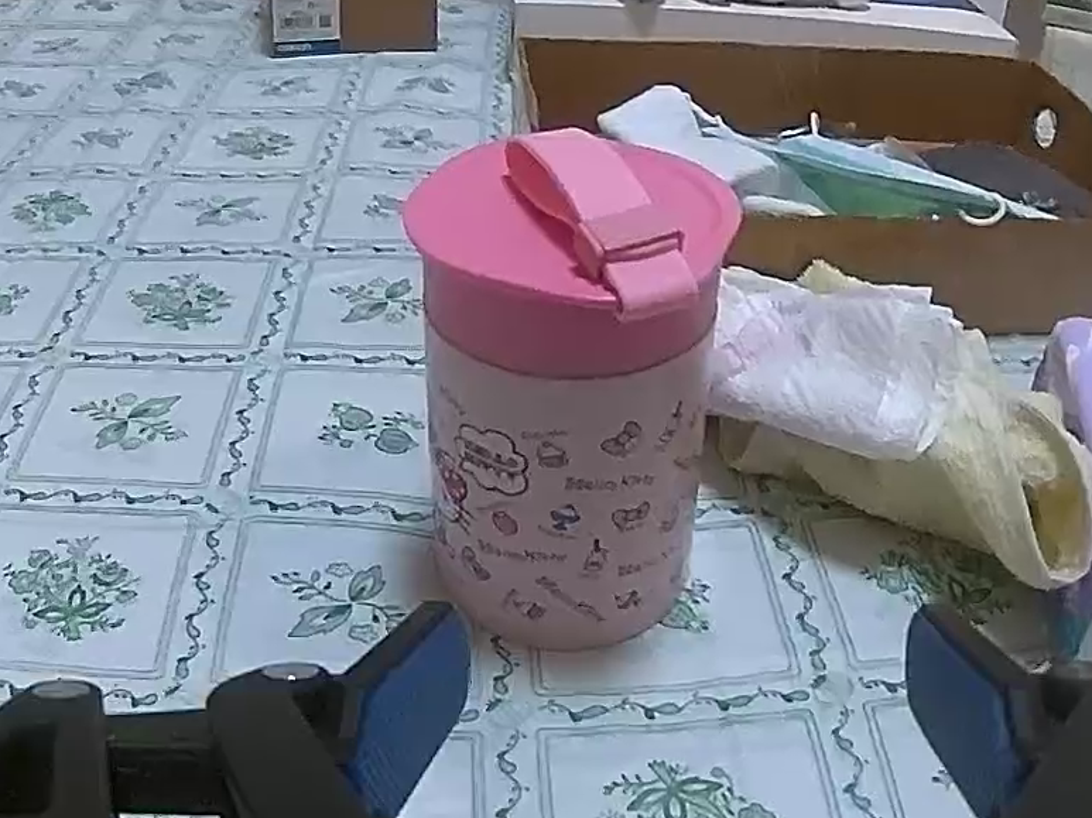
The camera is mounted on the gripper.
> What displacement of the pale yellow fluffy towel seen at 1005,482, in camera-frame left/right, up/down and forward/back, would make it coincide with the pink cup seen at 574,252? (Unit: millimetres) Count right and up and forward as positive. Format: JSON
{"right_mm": -129, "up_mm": 65, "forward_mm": -63}
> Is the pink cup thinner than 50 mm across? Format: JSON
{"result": false}
